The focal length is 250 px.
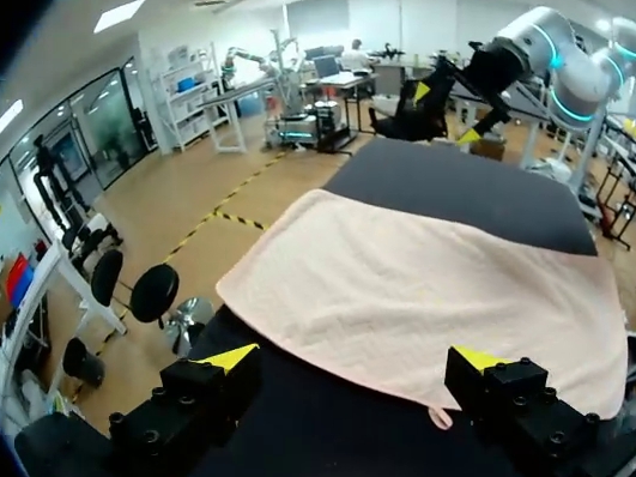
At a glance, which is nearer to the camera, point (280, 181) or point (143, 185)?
point (280, 181)

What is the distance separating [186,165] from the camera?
2695mm

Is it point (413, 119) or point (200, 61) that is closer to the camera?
point (413, 119)

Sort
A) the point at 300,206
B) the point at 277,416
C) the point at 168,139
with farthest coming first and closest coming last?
the point at 168,139 > the point at 300,206 > the point at 277,416

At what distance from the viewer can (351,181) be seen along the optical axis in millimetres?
576

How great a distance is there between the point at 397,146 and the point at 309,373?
0.638 metres

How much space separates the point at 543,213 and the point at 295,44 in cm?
302.4

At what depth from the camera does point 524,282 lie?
1.004 ft

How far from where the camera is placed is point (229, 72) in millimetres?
1902

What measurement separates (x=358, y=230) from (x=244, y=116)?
4011mm

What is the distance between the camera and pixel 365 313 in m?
0.332

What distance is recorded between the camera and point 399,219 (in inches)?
17.82

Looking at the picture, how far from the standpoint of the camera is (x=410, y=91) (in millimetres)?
1386

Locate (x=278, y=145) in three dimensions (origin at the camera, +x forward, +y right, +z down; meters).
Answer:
(2.528, -0.431, -0.972)

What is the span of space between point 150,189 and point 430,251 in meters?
3.075

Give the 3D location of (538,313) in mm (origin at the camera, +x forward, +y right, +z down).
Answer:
(263, 329, 111)

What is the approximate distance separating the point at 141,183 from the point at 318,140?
7.783ft

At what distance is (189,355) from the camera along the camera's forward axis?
317 millimetres

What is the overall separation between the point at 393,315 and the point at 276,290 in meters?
0.178

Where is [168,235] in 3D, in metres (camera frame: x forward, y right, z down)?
(1.784, -1.206, -0.039)

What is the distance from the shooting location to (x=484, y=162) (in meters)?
0.581

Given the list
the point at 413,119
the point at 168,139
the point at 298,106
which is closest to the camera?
the point at 413,119

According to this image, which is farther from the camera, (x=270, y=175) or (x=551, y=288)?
(x=270, y=175)
